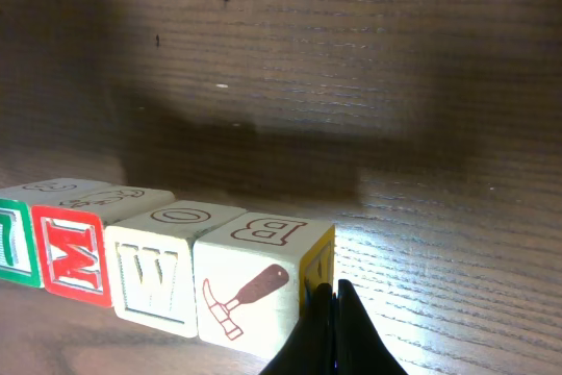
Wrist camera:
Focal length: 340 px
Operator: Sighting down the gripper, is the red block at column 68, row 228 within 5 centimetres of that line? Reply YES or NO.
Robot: NO.
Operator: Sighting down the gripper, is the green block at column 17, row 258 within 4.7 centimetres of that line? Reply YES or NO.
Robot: NO.
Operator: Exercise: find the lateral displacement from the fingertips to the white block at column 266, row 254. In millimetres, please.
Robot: 14 millimetres to the left.
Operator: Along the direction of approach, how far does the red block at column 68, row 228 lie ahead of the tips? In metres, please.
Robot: ~0.016 metres.
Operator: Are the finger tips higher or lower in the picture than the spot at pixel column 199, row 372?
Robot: Higher.
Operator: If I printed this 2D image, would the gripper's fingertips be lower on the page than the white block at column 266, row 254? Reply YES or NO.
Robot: YES.
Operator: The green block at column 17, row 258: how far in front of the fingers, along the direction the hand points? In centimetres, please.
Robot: ~2.1 centimetres.
